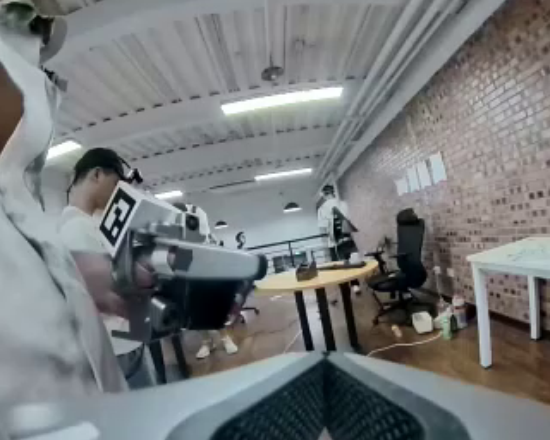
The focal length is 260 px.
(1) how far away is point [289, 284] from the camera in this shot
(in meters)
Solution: 1.688 m
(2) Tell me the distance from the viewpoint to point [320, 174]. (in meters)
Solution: 5.178 m
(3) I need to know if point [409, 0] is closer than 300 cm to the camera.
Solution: Yes
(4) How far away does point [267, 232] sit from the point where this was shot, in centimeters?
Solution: 521.4 cm
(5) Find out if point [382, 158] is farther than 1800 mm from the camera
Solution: Yes
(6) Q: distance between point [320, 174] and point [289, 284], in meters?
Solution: 3.837 m
